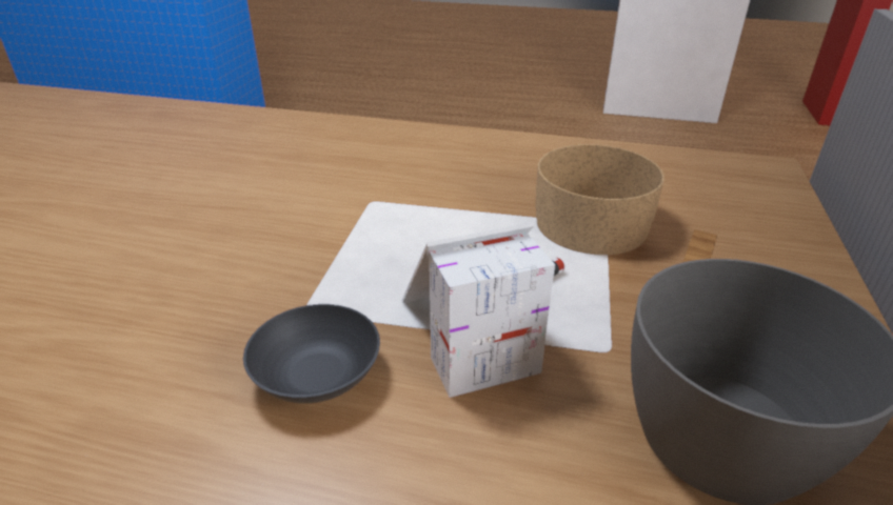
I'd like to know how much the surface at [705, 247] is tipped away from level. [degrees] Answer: 0
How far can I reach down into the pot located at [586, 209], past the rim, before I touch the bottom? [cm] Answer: 9.1
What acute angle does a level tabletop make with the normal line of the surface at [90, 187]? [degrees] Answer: 90
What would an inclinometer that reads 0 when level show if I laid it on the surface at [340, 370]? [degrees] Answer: 1
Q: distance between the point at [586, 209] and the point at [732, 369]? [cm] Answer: 27.9
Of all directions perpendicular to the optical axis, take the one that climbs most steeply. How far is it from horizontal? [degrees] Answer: 56
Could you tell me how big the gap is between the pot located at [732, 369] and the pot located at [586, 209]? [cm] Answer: 20.8
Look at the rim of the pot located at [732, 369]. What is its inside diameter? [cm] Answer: 21.1
